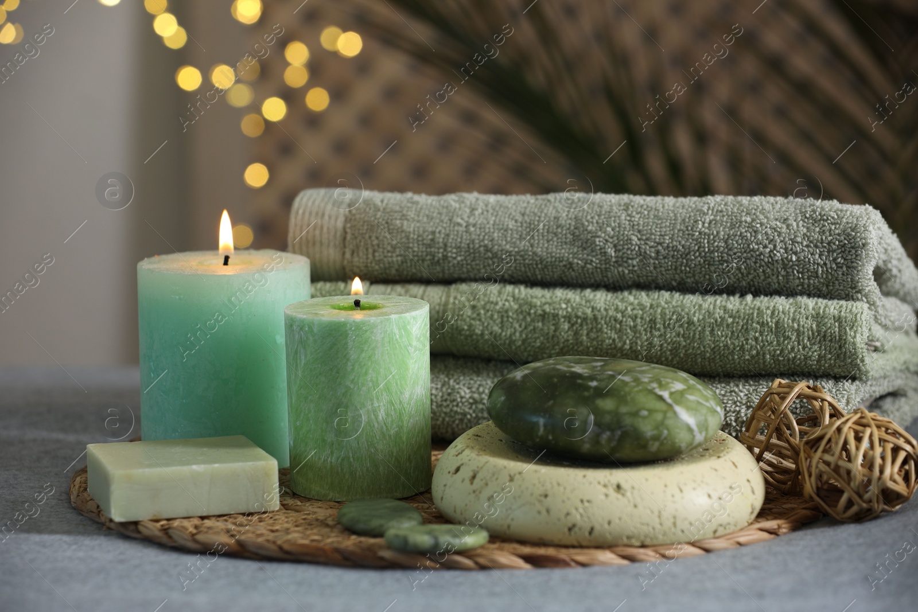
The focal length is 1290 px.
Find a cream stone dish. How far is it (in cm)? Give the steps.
Position in the image: (596, 492)
Edge pixels: (431, 487), (762, 498)
Size in the image = √((762 - 431)² + (498 - 487)²) = 331 px
Real size ≈ 13.8 cm
Depth = focal length · real size / size in the image = 1290 · 13.8 / 331 = 53.8 cm
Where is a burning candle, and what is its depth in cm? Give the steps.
Position in the image: (218, 342)
Edge pixels: (210, 436), (225, 212)
Size in the image = √((225 - 210)² + (436 - 212)²) = 225 px
Real size ≈ 11.1 cm
Depth = focal length · real size / size in the image = 1290 · 11.1 / 225 = 63.6 cm
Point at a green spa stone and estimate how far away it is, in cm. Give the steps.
Position in the image: (605, 408)
Edge pixels: (487, 401), (723, 416)
Size in the image = √((723 - 487)² + (416 - 401)²) = 236 px
Real size ≈ 10.1 cm
Depth = focal length · real size / size in the image = 1290 · 10.1 / 236 = 55.2 cm
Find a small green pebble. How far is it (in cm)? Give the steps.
Position in the image: (435, 538)
Edge pixels: (385, 538), (487, 538)
Size in the image = 487 - 385 = 102 px
Real size ≈ 4.1 cm
Depth = focal length · real size / size in the image = 1290 · 4.1 / 102 = 51.9 cm
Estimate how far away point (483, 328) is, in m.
0.689
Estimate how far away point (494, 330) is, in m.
0.688
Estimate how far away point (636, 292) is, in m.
0.675
